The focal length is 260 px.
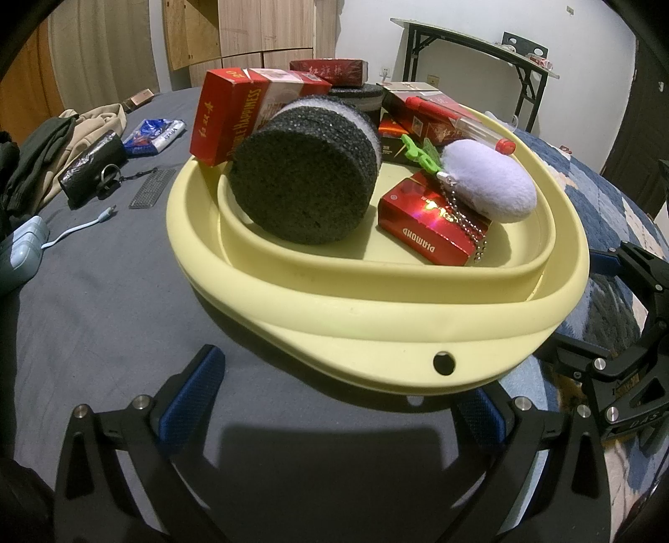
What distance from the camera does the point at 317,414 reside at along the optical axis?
0.09 metres

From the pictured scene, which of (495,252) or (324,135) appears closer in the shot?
(324,135)

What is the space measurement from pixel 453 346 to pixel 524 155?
19.2 cm

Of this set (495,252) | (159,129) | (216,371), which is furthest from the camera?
(159,129)

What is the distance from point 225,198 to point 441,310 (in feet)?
0.35

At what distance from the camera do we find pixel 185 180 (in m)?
0.12

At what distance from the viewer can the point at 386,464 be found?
0.08m

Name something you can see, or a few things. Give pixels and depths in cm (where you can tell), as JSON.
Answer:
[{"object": "green clip", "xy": [418, 155], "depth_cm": 11.4}, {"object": "folding table", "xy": [479, 45]}, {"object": "cable", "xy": [80, 228]}, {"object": "snack packet", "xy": [155, 136], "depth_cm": 19.8}, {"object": "lavender plush puff", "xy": [489, 184], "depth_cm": 9.6}, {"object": "black foam cylinder", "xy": [301, 184], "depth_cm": 10.0}]

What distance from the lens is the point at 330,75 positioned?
0.15 m

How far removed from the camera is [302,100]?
102mm

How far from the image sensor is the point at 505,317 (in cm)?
7.1

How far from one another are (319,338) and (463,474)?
8.6 centimetres

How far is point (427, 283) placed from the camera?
0.09m

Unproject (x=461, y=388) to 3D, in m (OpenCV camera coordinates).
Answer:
(0.042, 0.036, 0.068)

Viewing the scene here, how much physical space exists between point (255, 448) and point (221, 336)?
0.167 ft

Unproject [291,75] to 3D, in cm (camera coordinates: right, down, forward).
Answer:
(-2.4, -12.2, 12.1)

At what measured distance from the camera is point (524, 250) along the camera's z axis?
0.422ft

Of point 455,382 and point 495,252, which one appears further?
point 495,252
